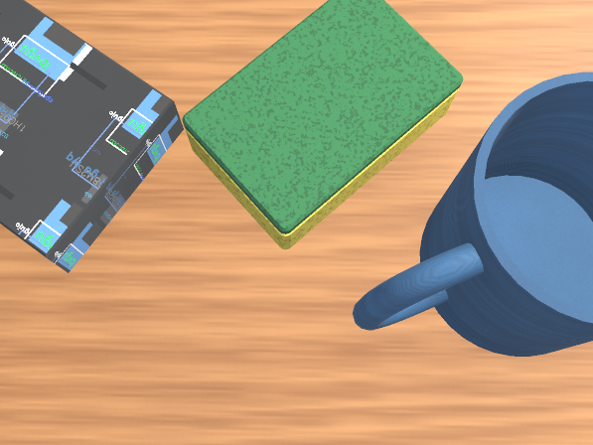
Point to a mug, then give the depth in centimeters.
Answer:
(555, 221), 29.7 centimeters

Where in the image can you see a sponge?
[321, 111]

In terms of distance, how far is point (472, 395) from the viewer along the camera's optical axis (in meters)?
0.283

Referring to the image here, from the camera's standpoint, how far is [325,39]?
28.6 cm

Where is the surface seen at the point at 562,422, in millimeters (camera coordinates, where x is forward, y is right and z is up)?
(281, 99, -74)

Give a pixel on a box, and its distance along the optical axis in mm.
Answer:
(31,124), 278 mm

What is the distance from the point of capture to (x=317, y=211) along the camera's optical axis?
0.907 feet

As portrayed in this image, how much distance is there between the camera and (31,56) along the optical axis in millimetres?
285

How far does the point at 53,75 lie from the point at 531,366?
0.696 feet

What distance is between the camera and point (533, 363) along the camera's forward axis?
287 mm

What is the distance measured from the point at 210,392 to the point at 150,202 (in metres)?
0.079

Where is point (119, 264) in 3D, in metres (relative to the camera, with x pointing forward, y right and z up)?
(0.295, -0.070, -0.017)

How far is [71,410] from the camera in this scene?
0.918ft

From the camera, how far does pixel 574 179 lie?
0.287 m

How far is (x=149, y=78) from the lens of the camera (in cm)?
31.6
